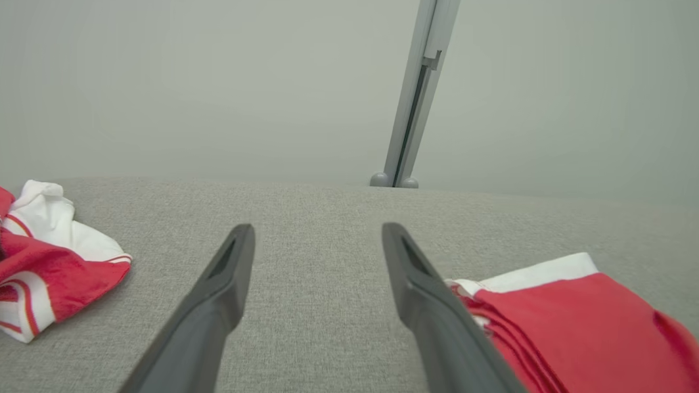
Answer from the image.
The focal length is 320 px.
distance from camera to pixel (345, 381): 7 inches
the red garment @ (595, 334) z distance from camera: 6 inches
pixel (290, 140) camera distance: 27 inches
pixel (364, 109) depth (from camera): 26 inches
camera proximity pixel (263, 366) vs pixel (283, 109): Pixel (263, 366)
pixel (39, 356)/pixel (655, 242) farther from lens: Pixel (655, 242)
